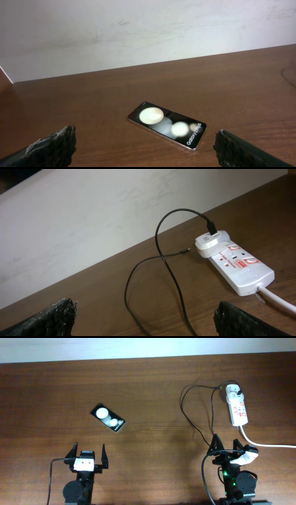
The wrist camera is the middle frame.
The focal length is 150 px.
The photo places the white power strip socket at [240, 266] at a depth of 27.4 centimetres.
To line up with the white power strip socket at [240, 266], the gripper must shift right.
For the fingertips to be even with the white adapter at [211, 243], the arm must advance 22.9 centimetres.
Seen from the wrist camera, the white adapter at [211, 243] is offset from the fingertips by 13.7 centimetres right.
